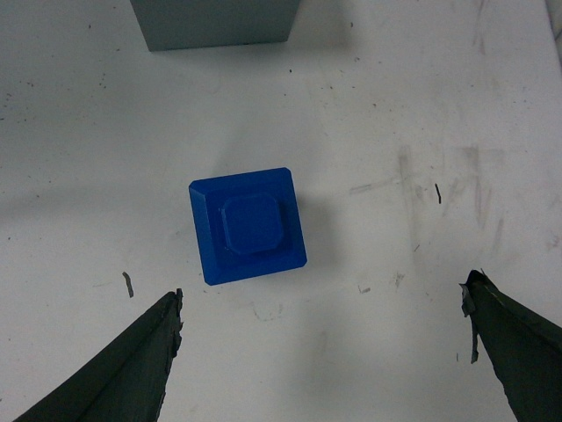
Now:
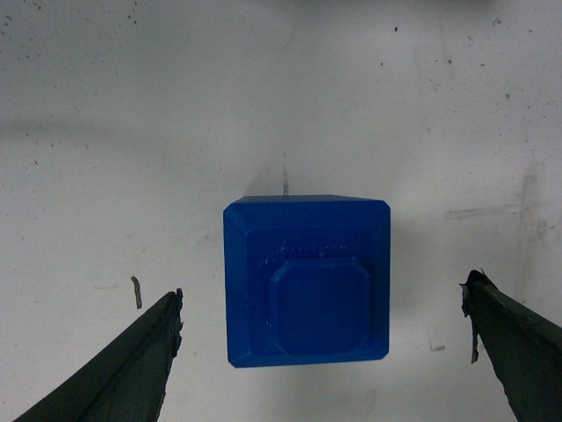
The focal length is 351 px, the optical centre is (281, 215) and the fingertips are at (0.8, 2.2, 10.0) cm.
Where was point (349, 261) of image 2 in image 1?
[264, 193]
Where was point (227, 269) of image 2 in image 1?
[197, 224]
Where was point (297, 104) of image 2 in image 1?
[230, 128]
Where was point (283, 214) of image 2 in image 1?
[225, 181]
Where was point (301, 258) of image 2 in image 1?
[238, 195]
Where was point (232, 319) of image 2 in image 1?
[203, 250]
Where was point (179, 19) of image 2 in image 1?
[137, 81]
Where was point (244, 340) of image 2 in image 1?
[213, 262]
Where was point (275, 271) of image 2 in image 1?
[223, 205]
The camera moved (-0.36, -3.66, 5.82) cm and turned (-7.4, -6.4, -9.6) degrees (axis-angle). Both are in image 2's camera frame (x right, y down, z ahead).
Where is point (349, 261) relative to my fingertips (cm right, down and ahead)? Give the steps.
In image 1: (264, 193)
Lens distortion: small
Without the rotation = (264, 193) rotated by (7.4, 6.4, 9.6) degrees = (311, 148)
Parallax in y = 148 - 261 = -113 px
Pixels from centre = 148 - 215 = -67 px
Depth = (focal length * move down - pixels from centre * move ahead) / parallax = (351 * (-3.66) - (-67) * 5.82) / (-113) = (-1284.66 - (-389.94)) / (-113) = -894.72 / (-113) = 7.9 cm
Right of the camera = (x - centre x) * depth / focal length = (349 - 281) * 7.9 / 351 = 1.5 cm
Down from the camera = (y - centre y) * depth / focal length = (261 - 215) * 7.9 / 351 = 1.0 cm
Offset = (right, down, depth) - fingertips = (1.5, 1.0, 7.9) - (0.8, 2.2, 10.0) = (0.7, -1.2, -2.1) cm
If I closed now, would that point be between the fingertips? no
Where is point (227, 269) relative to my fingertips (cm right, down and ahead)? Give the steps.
In image 1: (197, 224)
Lens distortion: small
Without the rotation = (197, 224) rotated by (7.4, 6.4, 9.6) degrees = (240, 168)
Parallax in y = 168 - 269 = -101 px
Pixels from centre = 168 - 215 = -47 px
Depth = (focal length * move down - pixels from centre * move ahead) / parallax = (351 * (-3.66) - (-47) * 5.82) / (-101) = (-1284.66 - (-273.54)) / (-101) = -1011.12 / (-101) = 10.0 cm
Right of the camera = (x - centre x) * depth / focal length = (227 - 281) * 10.0 / 351 = -1.5 cm
Down from the camera = (y - centre y) * depth / focal length = (269 - 215) * 10.0 / 351 = 1.5 cm
Offset = (right, down, depth) - fingertips = (-1.5, 1.5, 10.0) - (0.8, 2.2, 10.0) = (-2.3, -0.7, 0.0) cm
If I closed now, would that point be between the fingertips? maybe
